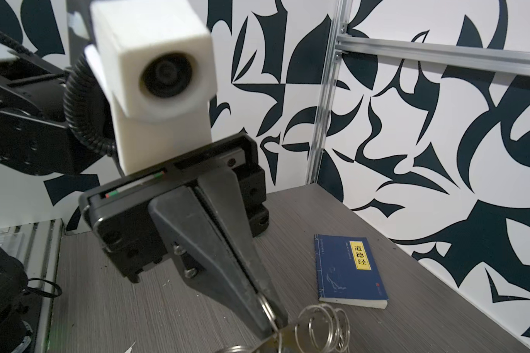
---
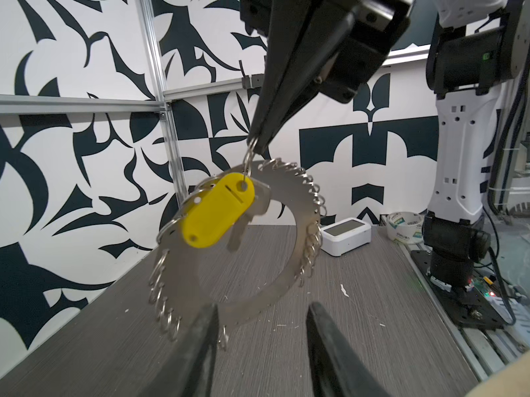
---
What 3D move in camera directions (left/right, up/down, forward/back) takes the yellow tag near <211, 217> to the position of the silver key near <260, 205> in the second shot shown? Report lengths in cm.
2.8 cm to the right, 0.5 cm up and 1.3 cm forward
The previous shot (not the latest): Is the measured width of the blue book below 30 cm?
Yes
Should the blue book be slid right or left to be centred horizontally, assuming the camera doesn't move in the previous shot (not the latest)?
Left
